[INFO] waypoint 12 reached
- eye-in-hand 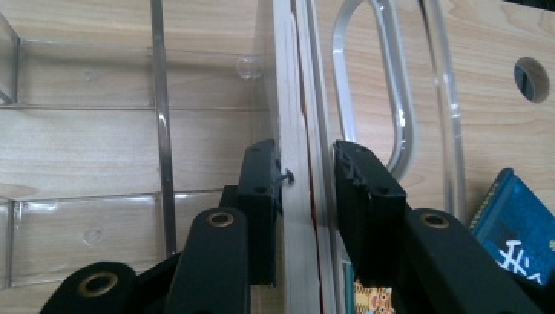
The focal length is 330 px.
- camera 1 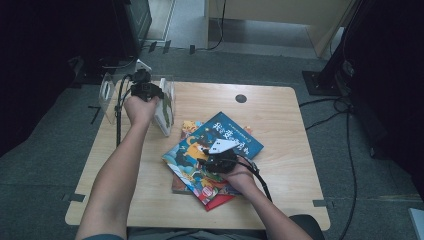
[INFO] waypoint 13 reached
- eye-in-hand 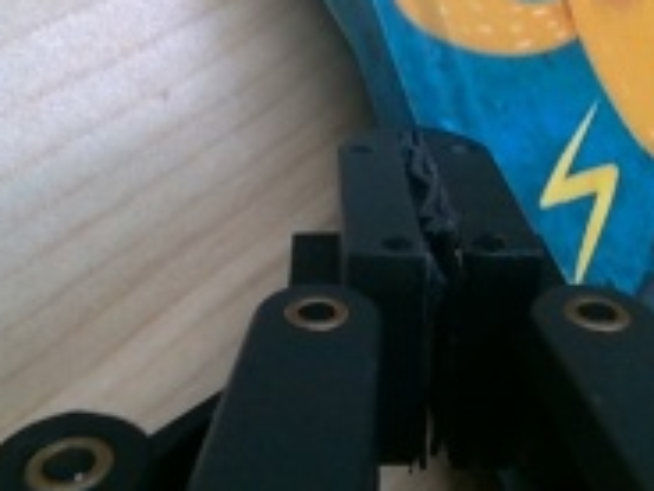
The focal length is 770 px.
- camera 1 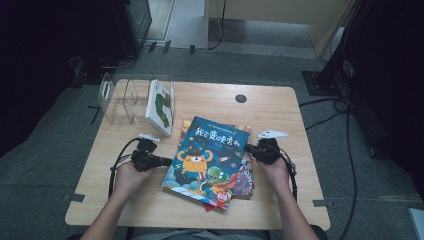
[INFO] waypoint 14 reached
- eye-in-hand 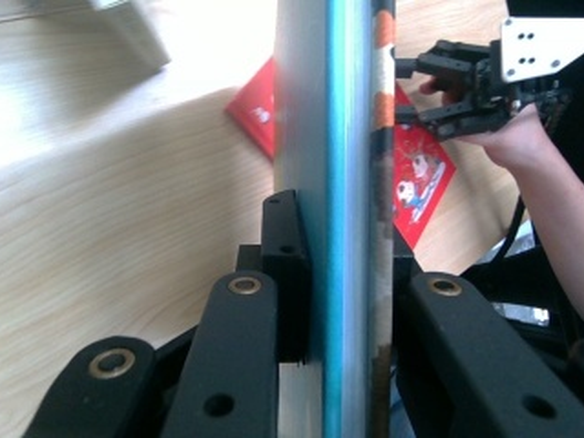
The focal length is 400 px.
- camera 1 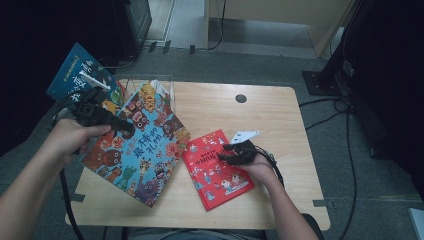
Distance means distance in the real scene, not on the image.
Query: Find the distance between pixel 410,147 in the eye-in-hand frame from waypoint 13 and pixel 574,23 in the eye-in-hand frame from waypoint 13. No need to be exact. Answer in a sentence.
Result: The Euclidean distance from pixel 410,147 in the eye-in-hand frame from waypoint 13 to pixel 574,23 in the eye-in-hand frame from waypoint 13 measures 4cm.
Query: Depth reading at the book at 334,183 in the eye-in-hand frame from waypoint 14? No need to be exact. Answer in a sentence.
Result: The range from the camera to the book at 334,183 in the eye-in-hand frame from waypoint 14 is 7cm.
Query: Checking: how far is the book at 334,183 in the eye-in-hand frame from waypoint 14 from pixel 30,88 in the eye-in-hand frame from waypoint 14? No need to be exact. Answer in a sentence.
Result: Measured point to point, the book at 334,183 in the eye-in-hand frame from waypoint 14 and pixel 30,88 in the eye-in-hand frame from waypoint 14 are 27cm apart.
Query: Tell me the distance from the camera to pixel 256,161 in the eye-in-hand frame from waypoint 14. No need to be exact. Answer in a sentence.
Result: The camera sees pixel 256,161 in the eye-in-hand frame from waypoint 14 at a depth of 34cm.
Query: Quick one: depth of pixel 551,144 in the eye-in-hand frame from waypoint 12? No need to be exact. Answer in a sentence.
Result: The camera depth at pixel 551,144 in the eye-in-hand frame from waypoint 12 is 33cm.
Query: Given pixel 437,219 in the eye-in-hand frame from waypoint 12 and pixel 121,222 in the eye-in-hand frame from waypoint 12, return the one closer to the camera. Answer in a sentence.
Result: Comparing pixel 437,219 in the eye-in-hand frame from waypoint 12 and pixel 121,222 in the eye-in-hand frame from waypoint 12, the smaller distance from the camera belongs to pixel 437,219 in the eye-in-hand frame from waypoint 12.
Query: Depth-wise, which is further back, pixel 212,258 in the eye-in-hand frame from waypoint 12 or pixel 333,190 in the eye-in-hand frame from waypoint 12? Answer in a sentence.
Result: Measured from the camera, the farther of pixel 212,258 in the eye-in-hand frame from waypoint 12 and pixel 333,190 in the eye-in-hand frame from waypoint 12 is pixel 333,190 in the eye-in-hand frame from waypoint 12.
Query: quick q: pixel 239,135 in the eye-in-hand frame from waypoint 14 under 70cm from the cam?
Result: Yes
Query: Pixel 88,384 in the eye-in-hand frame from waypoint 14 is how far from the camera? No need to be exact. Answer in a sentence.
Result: Pixel 88,384 in the eye-in-hand frame from waypoint 14 appears at a camera distance of 5cm.
